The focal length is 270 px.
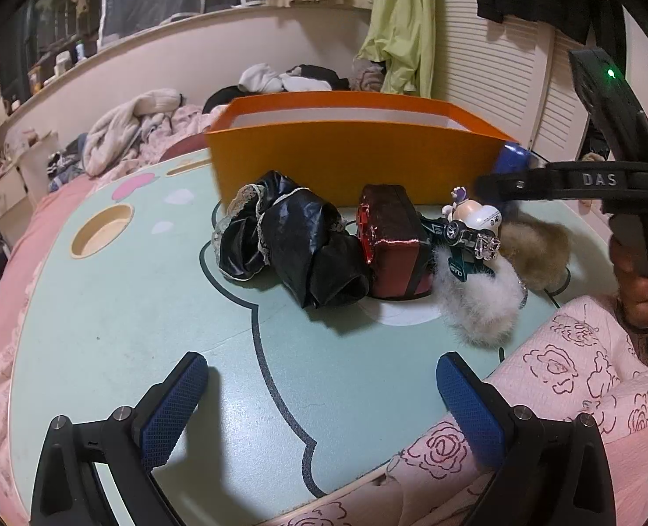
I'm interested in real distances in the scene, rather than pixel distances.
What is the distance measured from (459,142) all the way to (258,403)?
0.669 feet

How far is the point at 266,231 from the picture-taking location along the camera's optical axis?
0.411 ft

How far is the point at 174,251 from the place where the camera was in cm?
16.7

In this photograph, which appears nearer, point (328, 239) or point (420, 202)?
point (328, 239)

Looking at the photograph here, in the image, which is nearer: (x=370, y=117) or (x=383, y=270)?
(x=383, y=270)

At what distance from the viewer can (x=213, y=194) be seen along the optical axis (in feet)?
0.716

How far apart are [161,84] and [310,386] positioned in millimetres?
1471

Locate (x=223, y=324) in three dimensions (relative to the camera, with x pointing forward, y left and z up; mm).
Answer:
(127, 51, -31)

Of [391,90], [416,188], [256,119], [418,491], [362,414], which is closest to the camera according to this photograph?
[418,491]

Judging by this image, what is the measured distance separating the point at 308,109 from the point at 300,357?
0.244 metres

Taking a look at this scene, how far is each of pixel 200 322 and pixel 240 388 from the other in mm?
44

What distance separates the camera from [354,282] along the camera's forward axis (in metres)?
0.115

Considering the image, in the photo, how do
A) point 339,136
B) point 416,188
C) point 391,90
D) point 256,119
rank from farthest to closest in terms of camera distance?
point 391,90 → point 256,119 → point 416,188 → point 339,136

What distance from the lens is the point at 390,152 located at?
6.59 inches

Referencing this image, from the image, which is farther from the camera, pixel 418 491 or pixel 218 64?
pixel 218 64

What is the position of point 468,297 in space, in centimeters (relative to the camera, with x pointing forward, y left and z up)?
(11.2, -6.7, -1.5)

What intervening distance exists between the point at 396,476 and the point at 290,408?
0.167ft

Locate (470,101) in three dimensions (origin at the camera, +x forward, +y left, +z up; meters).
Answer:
(0.788, -0.563, 0.629)

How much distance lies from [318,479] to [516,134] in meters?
1.021

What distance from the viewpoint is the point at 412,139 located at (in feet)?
0.529

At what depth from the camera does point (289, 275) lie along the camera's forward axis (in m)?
0.119

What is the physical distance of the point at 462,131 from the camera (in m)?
0.157

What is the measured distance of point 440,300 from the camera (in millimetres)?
135
